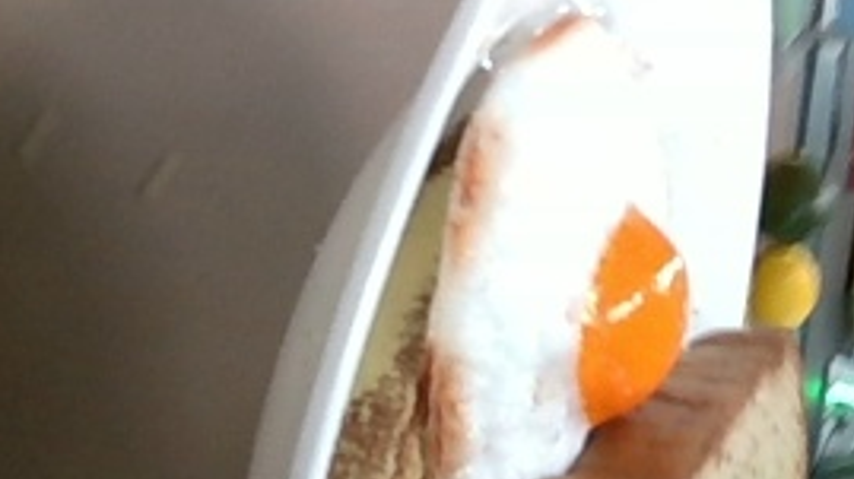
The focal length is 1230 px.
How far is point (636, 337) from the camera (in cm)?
18.4
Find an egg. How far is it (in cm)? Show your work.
Location: (563, 302)
Opposite edges: (558, 23), (558, 474)
Size in the image = 474 - 23 = 451 px
True size: about 6.4 cm
Distance from the camera = focal length * true size / size in the image = 1230 * 6.4 / 451 = 17.5 cm
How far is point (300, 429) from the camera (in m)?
0.122
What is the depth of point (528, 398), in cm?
16.7
